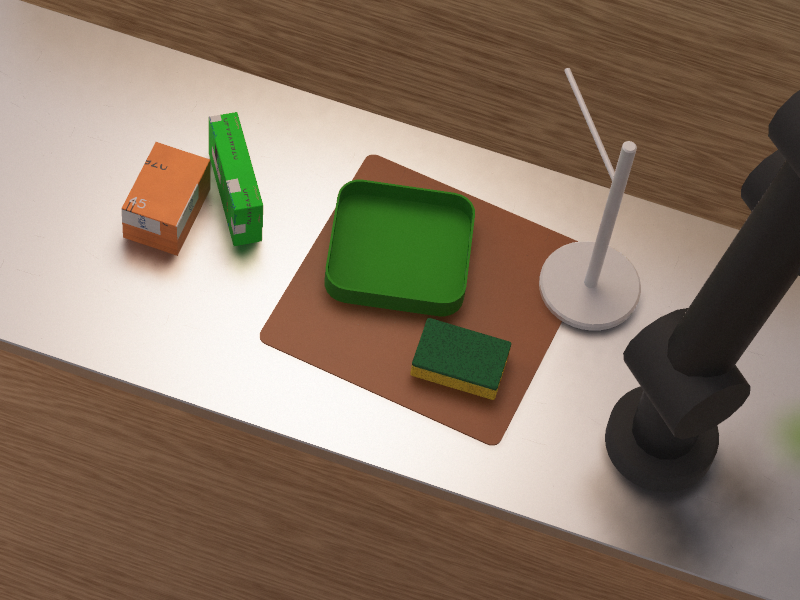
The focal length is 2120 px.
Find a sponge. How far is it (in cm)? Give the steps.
Pixel: (460, 358)
Opposite edges: (418, 345), (503, 371)
Apparent size = √((503 - 418)² + (371 - 345)²) = 89 px
Actual size ≈ 11.4 cm
Distance = focal length · actual size / apparent size = 2120 · 11.4 / 89 = 271.6 cm
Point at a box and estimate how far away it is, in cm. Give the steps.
Pixel: (166, 198)
Opposite edges: (144, 243), (188, 152)
Apparent size = √((188 - 144)² + (243 - 152)²) = 101 px
Actual size ≈ 13.4 cm
Distance = focal length · actual size / apparent size = 2120 · 13.4 / 101 = 281.3 cm
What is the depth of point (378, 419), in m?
2.696
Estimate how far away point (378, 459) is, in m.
2.666
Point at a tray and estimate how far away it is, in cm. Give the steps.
Pixel: (400, 248)
Opposite edges: (331, 238), (469, 257)
Apparent size = √((469 - 331)² + (257 - 238)²) = 139 px
Actual size ≈ 18.7 cm
Distance = focal length · actual size / apparent size = 2120 · 18.7 / 139 = 285.2 cm
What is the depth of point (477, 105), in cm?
330.1
